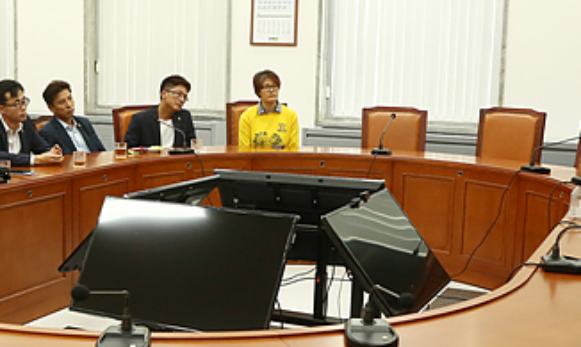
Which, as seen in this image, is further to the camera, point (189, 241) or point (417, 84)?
point (417, 84)

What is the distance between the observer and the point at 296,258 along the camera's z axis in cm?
431

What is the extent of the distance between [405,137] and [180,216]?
4001mm

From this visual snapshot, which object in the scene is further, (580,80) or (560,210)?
(580,80)

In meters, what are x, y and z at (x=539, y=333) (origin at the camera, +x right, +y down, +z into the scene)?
(0.57, 0.38, 2.29)

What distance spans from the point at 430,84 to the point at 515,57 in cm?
63

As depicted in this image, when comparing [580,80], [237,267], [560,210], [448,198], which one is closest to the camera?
[237,267]

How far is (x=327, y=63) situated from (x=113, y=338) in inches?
228

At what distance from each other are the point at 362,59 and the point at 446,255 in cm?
218

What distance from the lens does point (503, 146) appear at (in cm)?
630

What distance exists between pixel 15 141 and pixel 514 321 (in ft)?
11.9

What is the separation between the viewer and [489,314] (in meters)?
2.44

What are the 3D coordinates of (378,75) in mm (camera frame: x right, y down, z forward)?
(651, -733, 7537)

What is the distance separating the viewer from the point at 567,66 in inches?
277

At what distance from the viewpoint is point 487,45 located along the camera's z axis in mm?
7239

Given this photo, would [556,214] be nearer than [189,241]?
No

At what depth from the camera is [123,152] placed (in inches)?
225

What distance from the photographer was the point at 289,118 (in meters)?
6.40

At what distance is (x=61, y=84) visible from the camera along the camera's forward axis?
5.64 m

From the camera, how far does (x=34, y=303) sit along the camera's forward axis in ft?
15.3

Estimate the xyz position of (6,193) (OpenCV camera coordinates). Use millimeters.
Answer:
(-1329, 85, 4348)

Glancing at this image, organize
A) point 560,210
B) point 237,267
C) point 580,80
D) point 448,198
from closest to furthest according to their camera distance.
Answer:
point 237,267 → point 560,210 → point 448,198 → point 580,80

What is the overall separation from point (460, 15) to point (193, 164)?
2604mm
